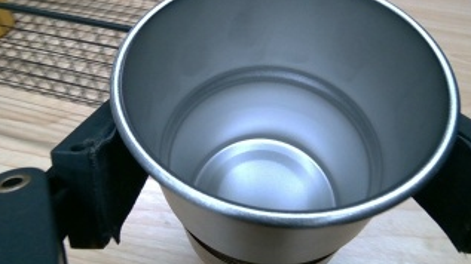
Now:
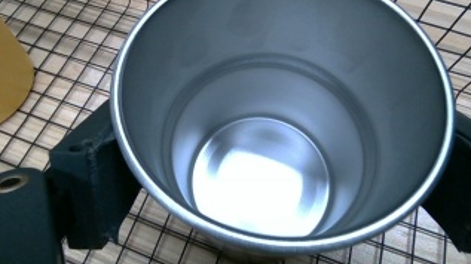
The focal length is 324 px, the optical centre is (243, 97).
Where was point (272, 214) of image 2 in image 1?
hidden
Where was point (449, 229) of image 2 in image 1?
on the gripper
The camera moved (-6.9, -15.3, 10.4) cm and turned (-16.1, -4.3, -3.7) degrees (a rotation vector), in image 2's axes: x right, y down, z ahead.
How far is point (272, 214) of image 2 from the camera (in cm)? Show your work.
Same point in image 1: hidden, so can't triangulate
Estimated depth ≈ 11.4 cm
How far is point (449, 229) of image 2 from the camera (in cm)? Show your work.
Same point in image 1: it moves with the camera, so can't triangulate
Estimated depth ≈ 7.2 cm
